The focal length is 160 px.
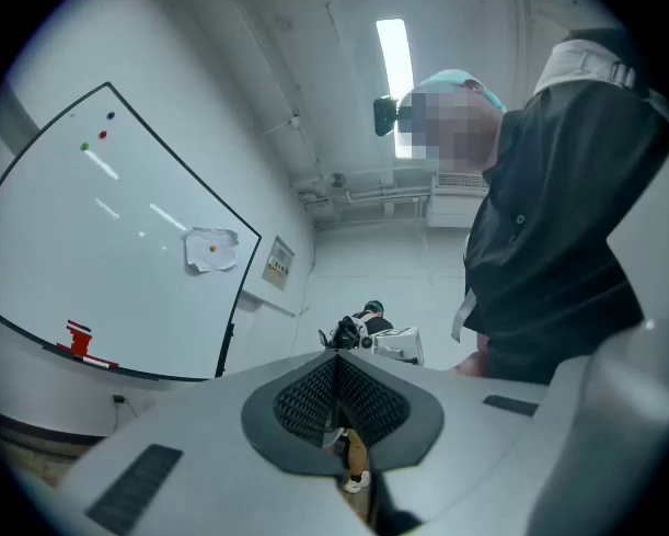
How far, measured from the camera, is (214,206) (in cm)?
67.9

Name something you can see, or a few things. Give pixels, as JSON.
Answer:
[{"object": "marker", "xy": [100, 362]}]

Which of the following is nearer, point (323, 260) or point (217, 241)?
point (217, 241)

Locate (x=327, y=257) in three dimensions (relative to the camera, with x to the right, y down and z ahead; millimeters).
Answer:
(-101, -168, 2516)

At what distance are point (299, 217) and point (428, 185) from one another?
175.2cm

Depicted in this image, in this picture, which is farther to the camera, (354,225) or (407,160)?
(354,225)

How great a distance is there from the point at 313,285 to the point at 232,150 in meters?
1.88

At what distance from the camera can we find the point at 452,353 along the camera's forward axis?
1503mm

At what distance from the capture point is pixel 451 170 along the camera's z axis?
1.58m

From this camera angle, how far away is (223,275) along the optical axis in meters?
0.74

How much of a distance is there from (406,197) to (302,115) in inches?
62.18

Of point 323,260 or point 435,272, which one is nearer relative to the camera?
point 435,272

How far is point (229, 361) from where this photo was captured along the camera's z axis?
4.078 feet

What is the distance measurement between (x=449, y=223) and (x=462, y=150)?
3.165 feet

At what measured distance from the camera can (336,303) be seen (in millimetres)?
2144

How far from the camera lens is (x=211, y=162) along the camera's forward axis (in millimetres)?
988

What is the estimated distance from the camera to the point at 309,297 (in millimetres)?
2292

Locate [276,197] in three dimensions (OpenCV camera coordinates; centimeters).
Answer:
(-65.9, -79.8, 173.8)
